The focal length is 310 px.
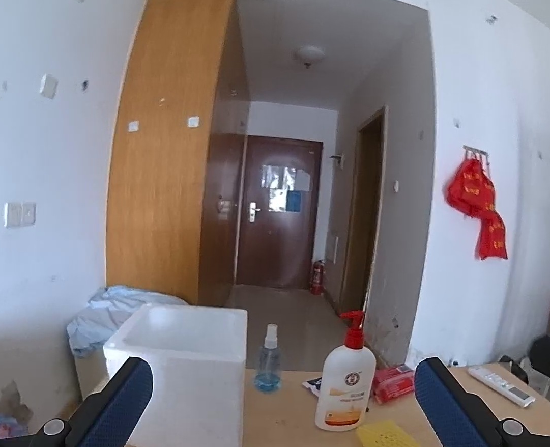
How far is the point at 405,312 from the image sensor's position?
5.829 feet

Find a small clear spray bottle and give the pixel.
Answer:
[268,362]

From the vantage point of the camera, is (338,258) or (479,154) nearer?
(479,154)

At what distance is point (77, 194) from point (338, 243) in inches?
112.69

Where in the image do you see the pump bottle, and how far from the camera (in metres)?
(345,390), 0.393 metres

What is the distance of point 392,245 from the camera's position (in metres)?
2.116

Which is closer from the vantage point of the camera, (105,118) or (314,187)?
(105,118)

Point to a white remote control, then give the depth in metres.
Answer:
(501,385), 0.475 metres

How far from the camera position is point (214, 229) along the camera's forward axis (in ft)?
7.227

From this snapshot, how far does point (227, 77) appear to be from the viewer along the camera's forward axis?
6.461 ft

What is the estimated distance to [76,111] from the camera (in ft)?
3.930

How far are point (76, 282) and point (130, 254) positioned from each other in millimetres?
402

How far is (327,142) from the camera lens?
4204mm

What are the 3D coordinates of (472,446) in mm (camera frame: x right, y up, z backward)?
(53, -57, -54)

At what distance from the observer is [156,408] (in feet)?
1.024

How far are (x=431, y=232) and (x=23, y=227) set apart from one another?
1981 mm

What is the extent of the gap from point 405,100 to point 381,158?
22.37 inches

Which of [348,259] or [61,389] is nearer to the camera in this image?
[61,389]

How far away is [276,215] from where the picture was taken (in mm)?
4217

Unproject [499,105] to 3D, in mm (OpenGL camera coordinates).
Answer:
(1476, 858, -1601)
